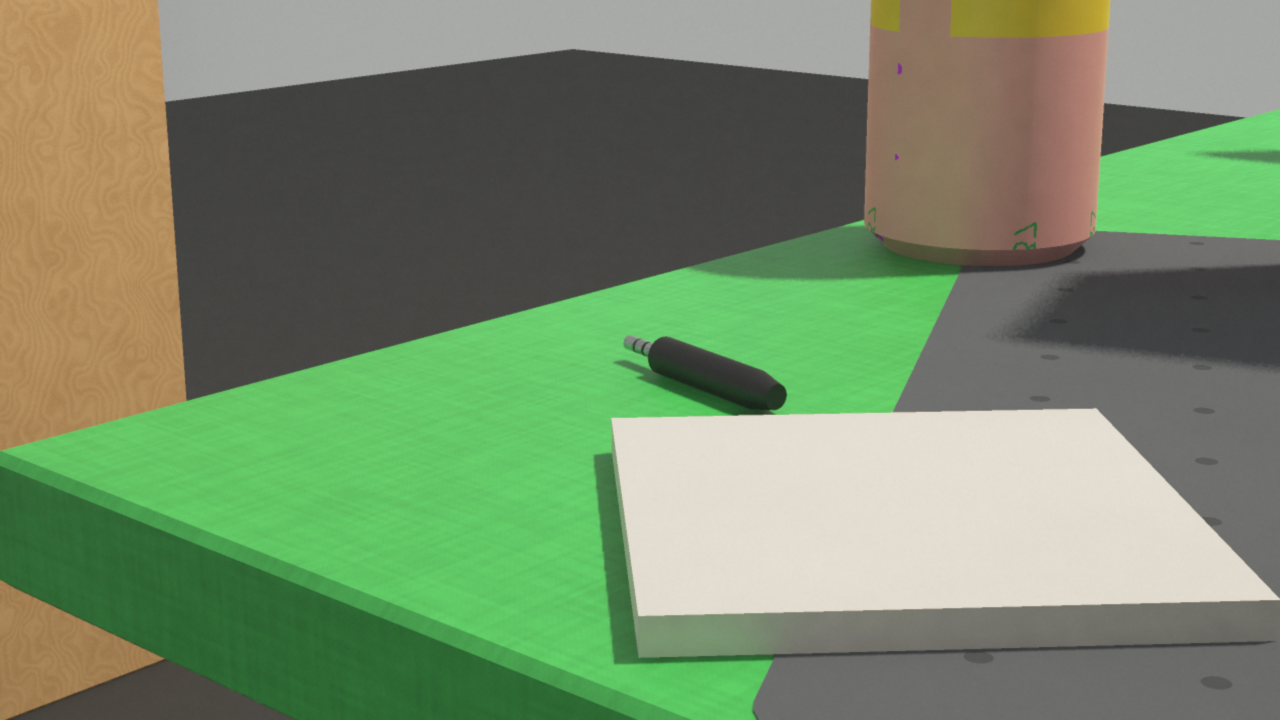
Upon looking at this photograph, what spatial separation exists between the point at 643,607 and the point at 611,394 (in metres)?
0.14

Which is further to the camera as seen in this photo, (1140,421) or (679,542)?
(1140,421)

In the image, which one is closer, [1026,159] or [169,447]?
[169,447]

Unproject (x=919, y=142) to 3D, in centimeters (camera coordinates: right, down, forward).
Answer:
(7.8, -6.0, 52.7)

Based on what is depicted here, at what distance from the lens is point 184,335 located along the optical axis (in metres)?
2.98

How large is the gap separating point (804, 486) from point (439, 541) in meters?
0.07

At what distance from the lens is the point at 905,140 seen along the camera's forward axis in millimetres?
530

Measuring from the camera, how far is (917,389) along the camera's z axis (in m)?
0.42

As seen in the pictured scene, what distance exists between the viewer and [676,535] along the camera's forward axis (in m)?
0.32

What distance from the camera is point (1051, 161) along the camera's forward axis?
20.59 inches

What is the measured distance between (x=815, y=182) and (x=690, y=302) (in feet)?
12.36

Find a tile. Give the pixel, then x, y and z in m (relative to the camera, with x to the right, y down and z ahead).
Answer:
(915, 537), at (0.046, 0.029, 0.314)

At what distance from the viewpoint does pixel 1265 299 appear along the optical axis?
0.50 m

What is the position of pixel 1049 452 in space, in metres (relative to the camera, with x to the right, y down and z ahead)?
(0.077, 0.017, 0.356)

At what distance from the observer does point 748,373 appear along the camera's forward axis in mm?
403

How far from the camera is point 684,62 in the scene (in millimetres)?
6328

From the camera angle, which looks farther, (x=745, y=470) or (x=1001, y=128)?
(x=1001, y=128)

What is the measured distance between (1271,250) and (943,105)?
0.11 metres
